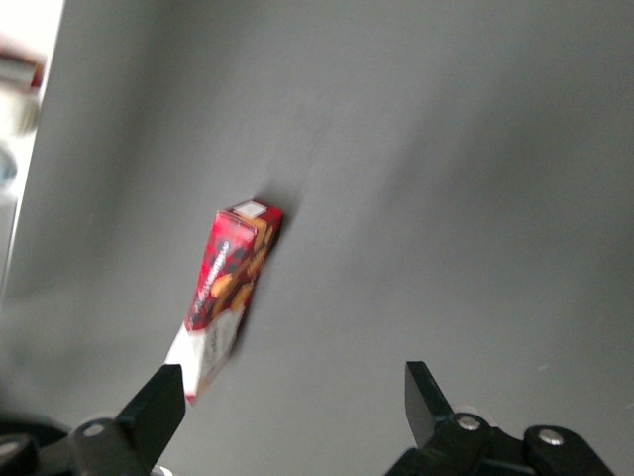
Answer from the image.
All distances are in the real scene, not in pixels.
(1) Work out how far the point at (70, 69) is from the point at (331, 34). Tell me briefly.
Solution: ~297mm
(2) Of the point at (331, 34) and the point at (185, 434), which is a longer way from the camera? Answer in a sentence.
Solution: The point at (185, 434), it's more distant.
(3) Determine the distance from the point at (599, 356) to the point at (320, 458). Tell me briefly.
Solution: Around 369mm, point to point.
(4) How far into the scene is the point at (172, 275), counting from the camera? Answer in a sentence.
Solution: I'd estimate 479mm.
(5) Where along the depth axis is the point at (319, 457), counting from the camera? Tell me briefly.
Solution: 520mm, roughly.
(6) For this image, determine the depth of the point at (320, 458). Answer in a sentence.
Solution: It's 520mm away.
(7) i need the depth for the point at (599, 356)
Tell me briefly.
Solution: Approximately 440mm.
